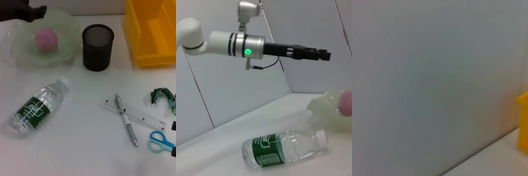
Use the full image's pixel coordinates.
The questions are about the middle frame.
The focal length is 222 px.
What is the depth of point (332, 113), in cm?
53.5
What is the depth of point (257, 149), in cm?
47.6
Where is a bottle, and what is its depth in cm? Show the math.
Position in the image: (283, 149)
Edge pixels: (242, 155), (326, 139)
Span in pixels = sqrt((326 - 242)^2 + (155 - 139)^2) = 86 px
Real span ≈ 18.3 cm
Depth = focal length * real span / span in pixels = 222 * 18.3 / 86 = 47.2 cm
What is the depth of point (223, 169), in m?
0.56
